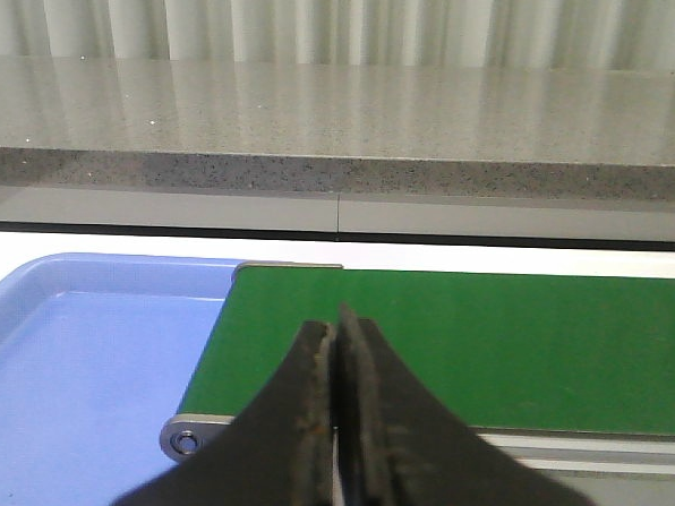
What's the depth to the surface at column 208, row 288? 19.1 inches
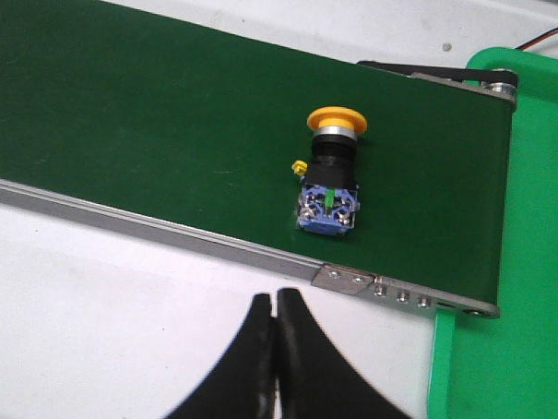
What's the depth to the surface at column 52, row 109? 12.0 inches
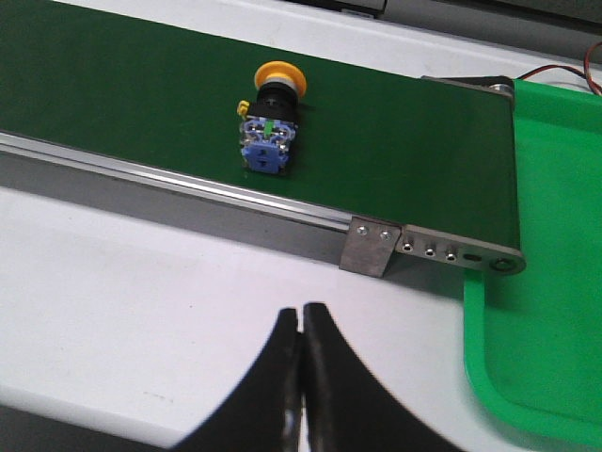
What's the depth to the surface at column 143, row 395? 11.7 inches
